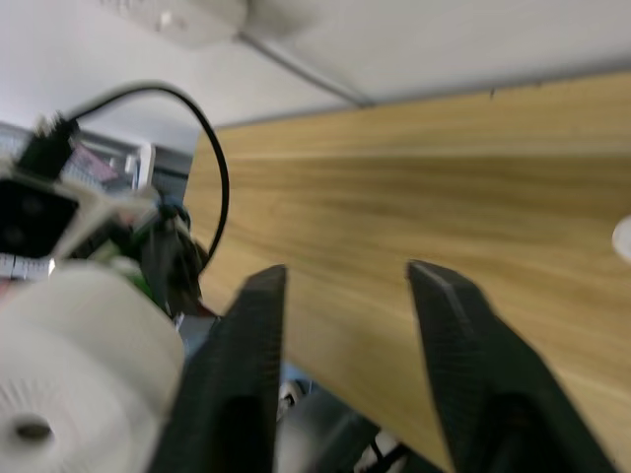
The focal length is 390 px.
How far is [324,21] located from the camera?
28.4cm

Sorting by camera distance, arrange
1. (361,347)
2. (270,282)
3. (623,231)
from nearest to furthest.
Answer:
(270,282)
(623,231)
(361,347)

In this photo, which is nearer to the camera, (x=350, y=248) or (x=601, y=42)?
(x=601, y=42)

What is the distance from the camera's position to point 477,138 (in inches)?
12.74

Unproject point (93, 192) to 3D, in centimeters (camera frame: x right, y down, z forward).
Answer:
(-12.6, -2.6, 21.4)

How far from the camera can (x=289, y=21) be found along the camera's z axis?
29.2cm

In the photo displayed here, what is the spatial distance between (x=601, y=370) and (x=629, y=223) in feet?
0.307

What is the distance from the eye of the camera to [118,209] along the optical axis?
0.736 feet

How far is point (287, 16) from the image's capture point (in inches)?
11.24

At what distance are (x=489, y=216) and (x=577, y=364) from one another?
0.393 feet

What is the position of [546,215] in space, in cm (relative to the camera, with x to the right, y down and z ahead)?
(16.7, -1.7, 27.7)

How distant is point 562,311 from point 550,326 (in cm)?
1.3

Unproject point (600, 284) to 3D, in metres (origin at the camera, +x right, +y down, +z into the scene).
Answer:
(0.185, 0.029, 0.248)

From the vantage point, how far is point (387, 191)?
387 mm

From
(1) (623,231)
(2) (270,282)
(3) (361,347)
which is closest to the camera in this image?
(2) (270,282)

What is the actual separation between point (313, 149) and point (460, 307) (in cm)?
43.0

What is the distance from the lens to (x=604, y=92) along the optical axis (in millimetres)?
262

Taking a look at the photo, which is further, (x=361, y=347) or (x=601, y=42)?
(x=361, y=347)

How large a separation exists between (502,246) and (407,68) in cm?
17.0

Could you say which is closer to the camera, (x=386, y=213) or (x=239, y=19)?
(x=239, y=19)

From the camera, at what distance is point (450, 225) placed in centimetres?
33.2

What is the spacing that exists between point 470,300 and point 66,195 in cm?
20.4

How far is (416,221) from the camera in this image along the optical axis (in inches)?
14.09
